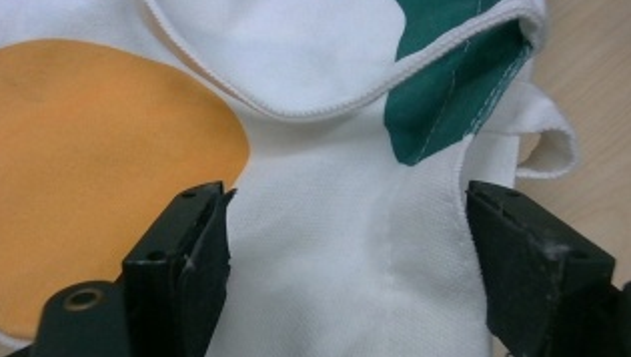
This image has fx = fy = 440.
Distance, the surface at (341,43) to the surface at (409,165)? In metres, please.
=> 0.072
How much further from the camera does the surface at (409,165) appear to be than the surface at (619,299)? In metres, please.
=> 0.052
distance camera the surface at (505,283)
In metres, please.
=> 0.079
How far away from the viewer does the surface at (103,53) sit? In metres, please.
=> 0.158
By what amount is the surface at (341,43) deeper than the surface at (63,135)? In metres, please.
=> 0.034
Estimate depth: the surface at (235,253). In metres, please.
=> 0.107
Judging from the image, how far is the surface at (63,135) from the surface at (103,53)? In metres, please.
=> 0.040
